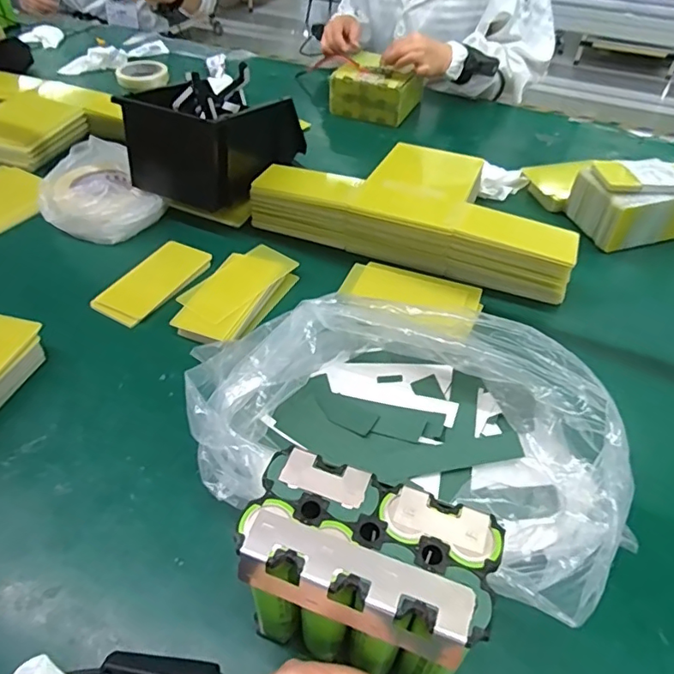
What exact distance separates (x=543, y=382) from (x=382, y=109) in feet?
2.35

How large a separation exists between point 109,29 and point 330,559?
148.2cm

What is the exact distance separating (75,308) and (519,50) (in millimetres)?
904

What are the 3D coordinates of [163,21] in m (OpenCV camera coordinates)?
(-0.521, -0.946, 1.563)

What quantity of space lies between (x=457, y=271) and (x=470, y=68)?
1.718ft

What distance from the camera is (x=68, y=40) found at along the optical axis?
49.38 inches

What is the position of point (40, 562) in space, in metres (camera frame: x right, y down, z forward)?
(-0.227, 0.173, 0.398)

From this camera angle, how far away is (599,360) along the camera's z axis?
22.60 inches

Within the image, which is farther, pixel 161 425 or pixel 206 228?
pixel 206 228

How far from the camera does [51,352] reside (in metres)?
0.55

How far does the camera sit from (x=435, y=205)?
2.179 ft

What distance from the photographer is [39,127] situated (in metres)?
0.88

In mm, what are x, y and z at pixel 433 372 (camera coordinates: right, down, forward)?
(92, 34, 496)

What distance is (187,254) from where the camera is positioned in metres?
0.67

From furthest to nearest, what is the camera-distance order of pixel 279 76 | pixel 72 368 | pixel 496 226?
pixel 279 76
pixel 496 226
pixel 72 368

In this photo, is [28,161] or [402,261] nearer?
[402,261]

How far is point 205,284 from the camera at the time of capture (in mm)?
614

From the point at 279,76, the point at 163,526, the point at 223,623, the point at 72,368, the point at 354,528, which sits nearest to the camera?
the point at 354,528

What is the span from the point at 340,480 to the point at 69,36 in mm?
1413

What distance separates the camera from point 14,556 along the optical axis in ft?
1.31

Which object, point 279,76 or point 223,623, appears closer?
point 223,623

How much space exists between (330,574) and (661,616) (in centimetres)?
28.4

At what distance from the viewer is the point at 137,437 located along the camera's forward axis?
0.48m
